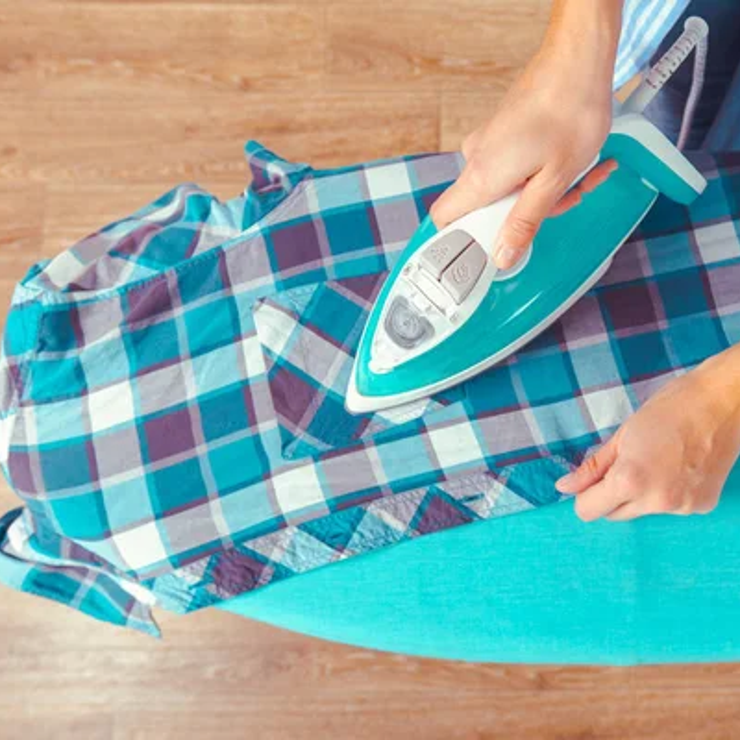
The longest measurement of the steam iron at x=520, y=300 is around 325mm.
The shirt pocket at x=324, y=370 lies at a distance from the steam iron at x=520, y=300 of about 154mm.
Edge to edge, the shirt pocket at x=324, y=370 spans 119mm.
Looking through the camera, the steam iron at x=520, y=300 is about 754mm away.
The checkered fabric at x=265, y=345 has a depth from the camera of 809mm.
